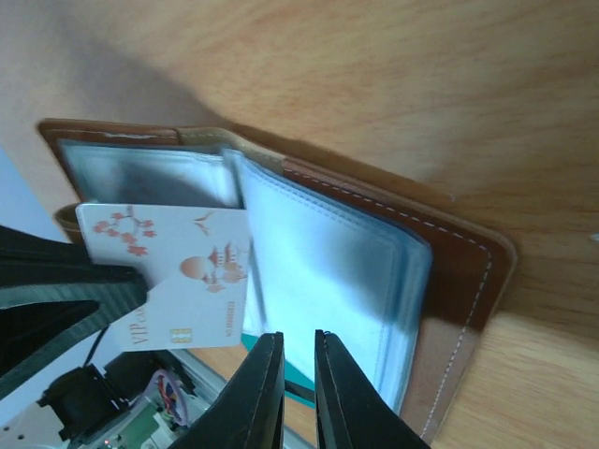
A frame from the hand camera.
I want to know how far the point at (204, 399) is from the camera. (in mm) 466 mm.
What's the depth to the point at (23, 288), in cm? 11 cm.
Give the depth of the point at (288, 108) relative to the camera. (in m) 0.09 m.
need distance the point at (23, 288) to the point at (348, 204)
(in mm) 104 mm.
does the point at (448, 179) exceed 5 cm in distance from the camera Yep.
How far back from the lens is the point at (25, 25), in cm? 20 cm.
